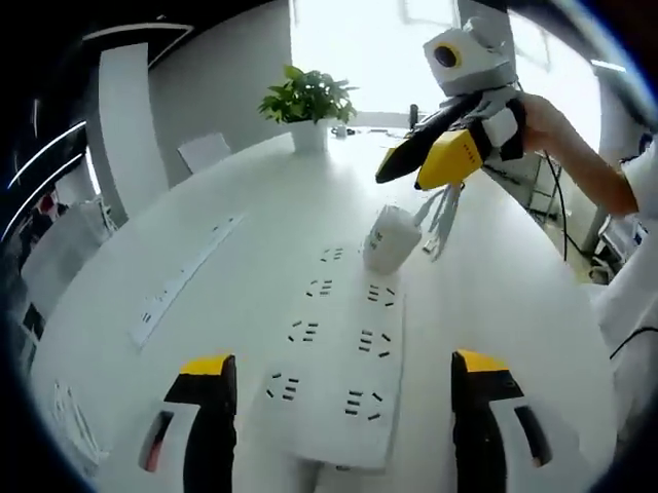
The distance between the lens and the potted plant at (x=308, y=98) is 58.7 cm.
Relative to the camera, the white desk at (x=515, y=308) sits at a depth of 17.3 cm.
Measured from the camera, the spot at (x=323, y=237) is 29.3 cm away.
Of the white charger at (x=388, y=238) and the wide white power strip at (x=337, y=365), the one with the larger depth is the white charger.
The spot at (x=501, y=190) has a depth from the camera of 42.6 cm.
